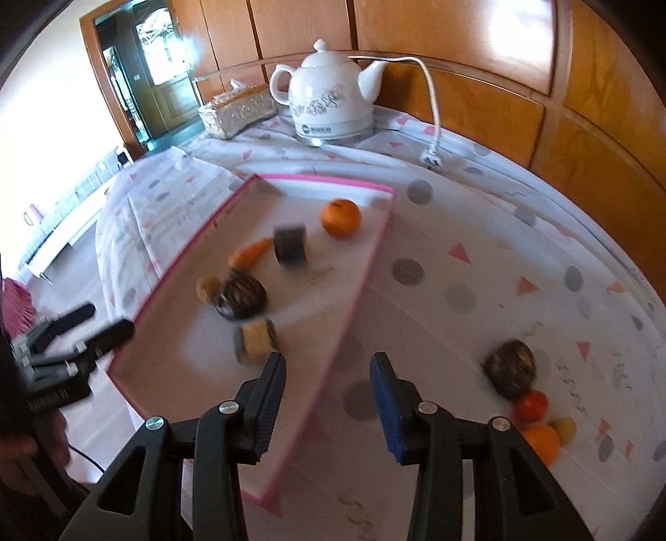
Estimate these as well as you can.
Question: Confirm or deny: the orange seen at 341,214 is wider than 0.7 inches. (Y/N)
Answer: Y

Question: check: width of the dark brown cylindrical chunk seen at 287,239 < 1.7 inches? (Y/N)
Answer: Y

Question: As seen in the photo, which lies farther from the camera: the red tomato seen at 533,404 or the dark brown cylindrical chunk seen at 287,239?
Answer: The dark brown cylindrical chunk

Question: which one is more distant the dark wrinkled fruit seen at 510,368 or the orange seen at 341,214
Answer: The orange

